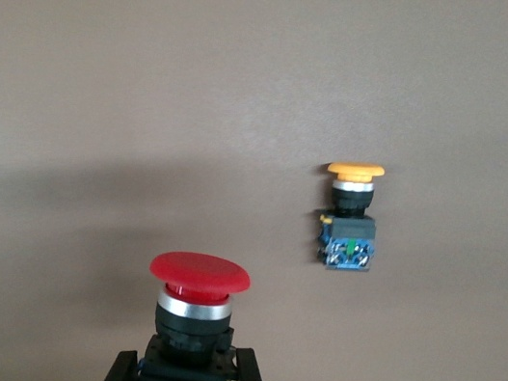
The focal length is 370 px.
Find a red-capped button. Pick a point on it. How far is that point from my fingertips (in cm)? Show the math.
Where the fingertips would meet: at (185, 368), depth ~ 16.4 cm
Red-capped button: at (199, 279), depth ~ 13.7 cm
Forward = object depth - fingertip depth = 13.7 - 16.4 = -2.7 cm
Right of the fingertips ~ 0.7 cm
Down from the fingertips ~ -4.3 cm
Total distance = sqrt(forward**2 + right**2 + down**2) = sqrt((-2.7)**2 + 0.7**2 + (-4.3)**2) = 5.1 cm
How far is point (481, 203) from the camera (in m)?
0.293
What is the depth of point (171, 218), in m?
0.298
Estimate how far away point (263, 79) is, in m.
0.275
